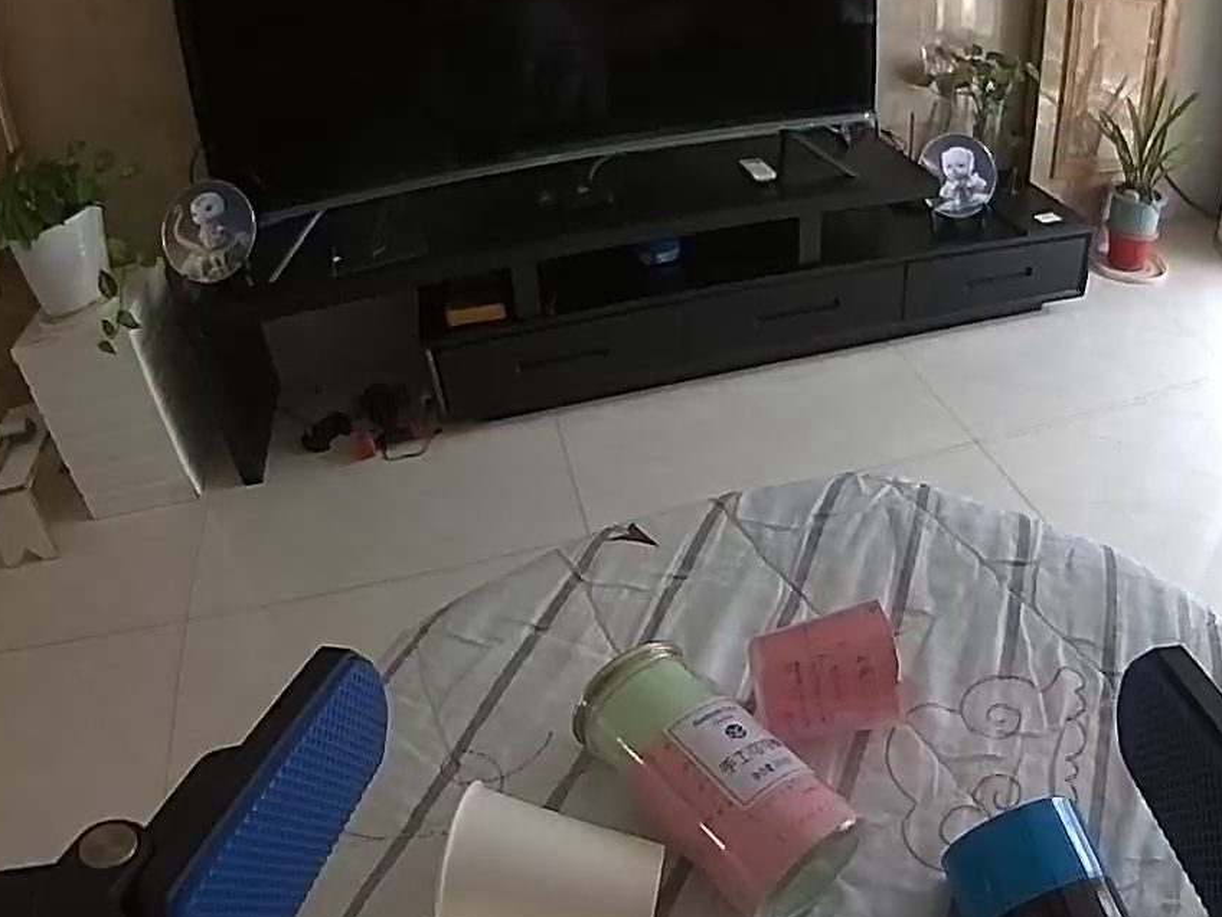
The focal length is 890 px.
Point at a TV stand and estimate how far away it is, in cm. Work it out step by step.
Position in the image: (817, 258)
Endpoints: (612, 161), (662, 383)
Size in the image = √((662 − 612)² + (383 − 161)²) = 228 px
Actual size ≈ 49.5 cm
Distance from the camera = focal length × actual size / size in the image = 890 × 49.5 / 228 = 193.2 cm
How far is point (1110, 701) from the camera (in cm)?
43.6
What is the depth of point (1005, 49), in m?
2.156
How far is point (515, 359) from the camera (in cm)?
173.4
